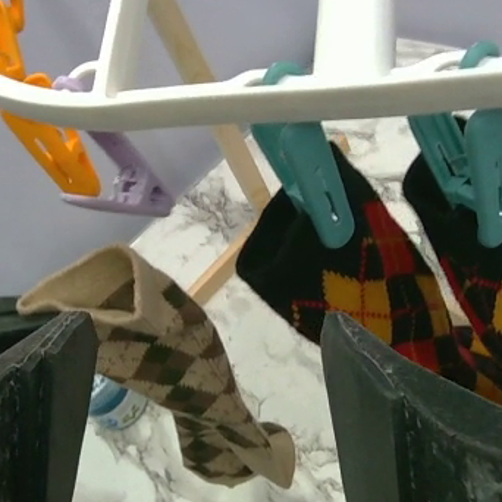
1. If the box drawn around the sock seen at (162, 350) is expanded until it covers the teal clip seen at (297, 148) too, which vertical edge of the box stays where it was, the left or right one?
Left.
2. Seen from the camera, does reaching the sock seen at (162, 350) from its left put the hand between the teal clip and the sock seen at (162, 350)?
No.
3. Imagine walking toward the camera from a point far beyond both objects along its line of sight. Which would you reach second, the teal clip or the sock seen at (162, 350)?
The teal clip.
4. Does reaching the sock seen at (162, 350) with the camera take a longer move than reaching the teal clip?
Yes.
